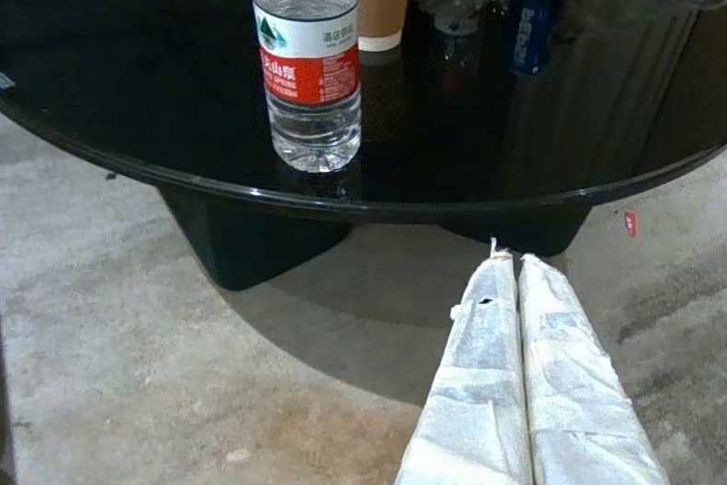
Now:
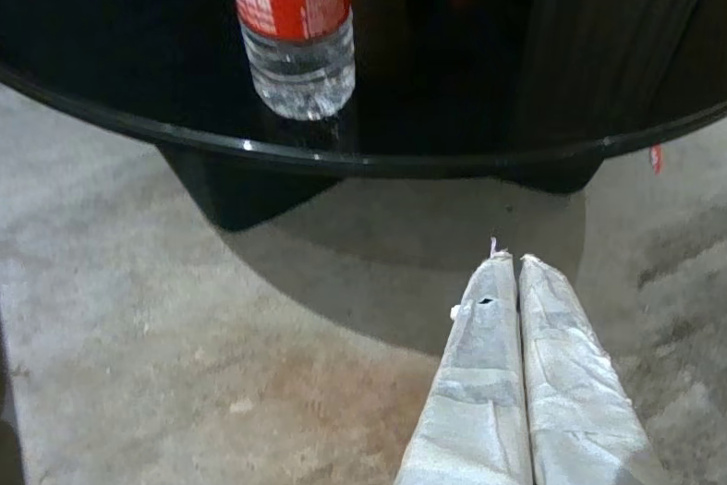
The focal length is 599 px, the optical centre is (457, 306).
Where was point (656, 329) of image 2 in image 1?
[637, 381]
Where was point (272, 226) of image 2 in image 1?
[271, 286]
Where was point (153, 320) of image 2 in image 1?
[154, 373]
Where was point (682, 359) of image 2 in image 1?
[662, 409]
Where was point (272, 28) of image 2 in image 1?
[294, 93]
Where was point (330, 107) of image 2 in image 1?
[338, 163]
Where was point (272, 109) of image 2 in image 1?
[287, 163]
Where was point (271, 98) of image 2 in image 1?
[287, 154]
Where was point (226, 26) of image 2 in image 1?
[251, 98]
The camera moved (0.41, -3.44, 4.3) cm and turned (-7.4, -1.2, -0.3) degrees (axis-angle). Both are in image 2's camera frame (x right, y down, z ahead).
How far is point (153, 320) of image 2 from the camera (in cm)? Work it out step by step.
In image 1: (154, 373)
Lens distortion: small
Without the rotation = (154, 373) rotated by (7.4, 1.2, 0.3) degrees = (171, 294)
Parallax in y = 294 - 320 = -26 px
Pixels from centre = 294 - 306 = -12 px
Depth = (focal length * move down - pixels from centre * move ahead) / parallax = (599 * (-3.44) - (-12) * 4.3) / (-26) = (-2060.56 - (-51.6)) / (-26) = -2008.96 / (-26) = 77.3 cm
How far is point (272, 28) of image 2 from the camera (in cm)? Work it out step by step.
In image 1: (294, 93)
Lens distortion: small
Without the rotation = (294, 93) rotated by (7.4, 1.2, 0.3) degrees = (300, 2)
Parallax in x = 300 - 272 = 28 px
Pixels from centre = 300 - 457 = -157 px
Depth = (focal length * move right - pixels from centre * move ahead) / parallax = (599 * 0.41 - (-157) * 4.3) / 28 = (245.59 - (-675.1)) / 28 = 920.69 / 28 = 32.9 cm
